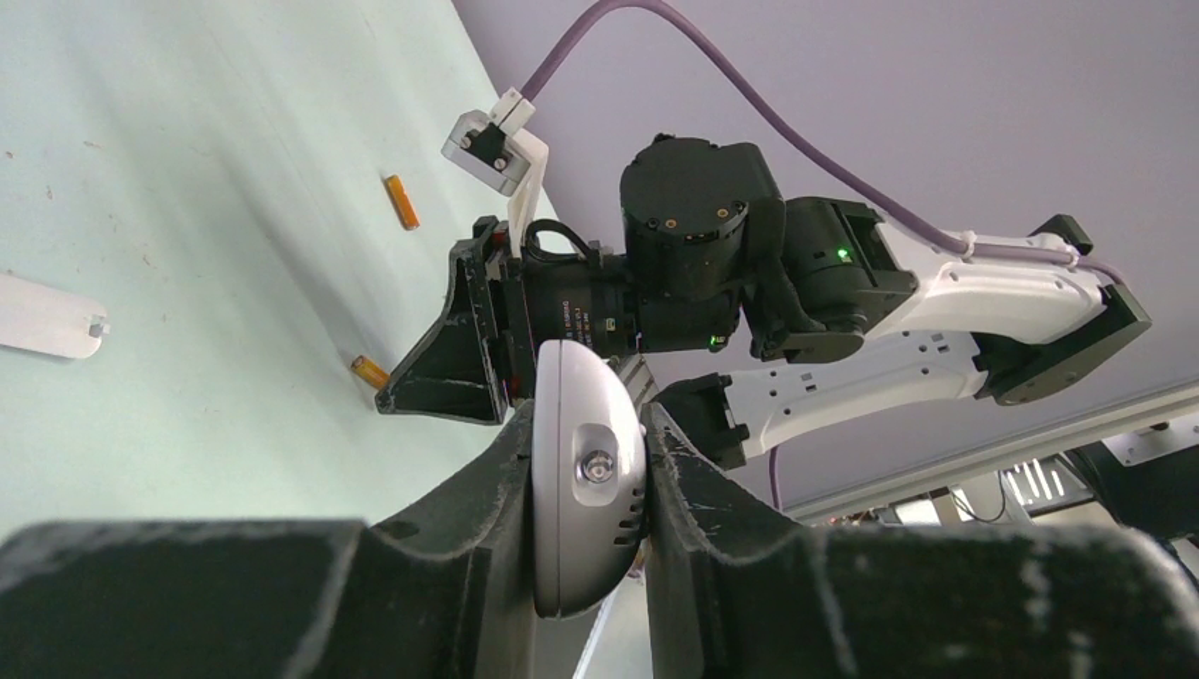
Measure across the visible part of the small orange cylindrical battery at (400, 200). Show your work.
Physical size ≈ 4.4 cm
Edges: (390, 176), (412, 228)
Size in the image = √((412 − 390)² + (228 − 176)²) = 56 px
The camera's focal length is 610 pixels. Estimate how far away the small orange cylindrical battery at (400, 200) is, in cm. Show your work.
Depth = focal length × physical size / size in the image = 610 × 4.4 / 56 = 47.9 cm
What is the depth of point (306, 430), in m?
0.31
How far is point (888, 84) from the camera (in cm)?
70.3
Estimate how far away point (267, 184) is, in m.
0.36
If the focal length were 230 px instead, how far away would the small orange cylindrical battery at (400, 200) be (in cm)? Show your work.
Depth = focal length × physical size / size in the image = 230 × 4.4 / 56 = 18.1 cm
